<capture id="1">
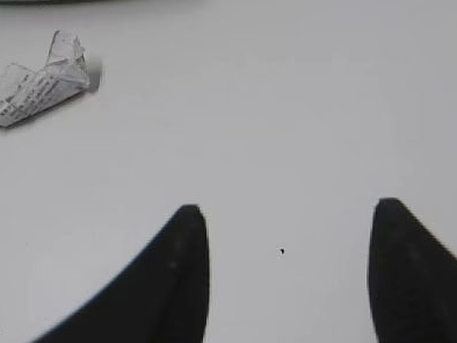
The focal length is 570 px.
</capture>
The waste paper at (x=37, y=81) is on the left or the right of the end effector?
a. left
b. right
a

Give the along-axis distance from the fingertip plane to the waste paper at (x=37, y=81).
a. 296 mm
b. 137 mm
a

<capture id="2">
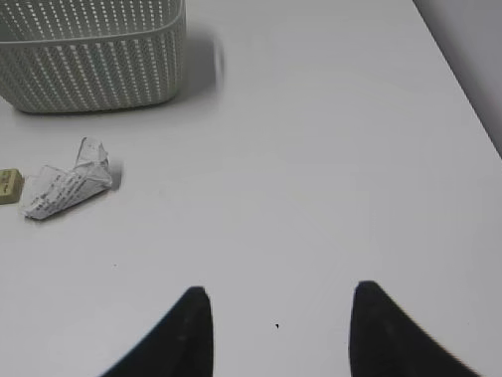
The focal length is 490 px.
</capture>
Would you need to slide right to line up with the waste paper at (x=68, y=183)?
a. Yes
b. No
b

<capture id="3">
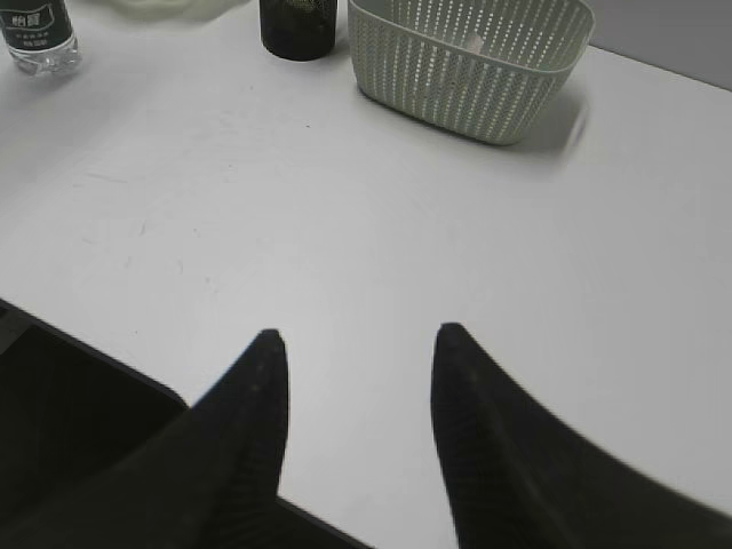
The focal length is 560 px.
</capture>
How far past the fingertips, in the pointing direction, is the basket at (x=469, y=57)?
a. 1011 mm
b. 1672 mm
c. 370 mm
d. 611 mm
c

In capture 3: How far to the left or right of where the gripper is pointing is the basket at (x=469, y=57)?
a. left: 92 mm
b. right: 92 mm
b

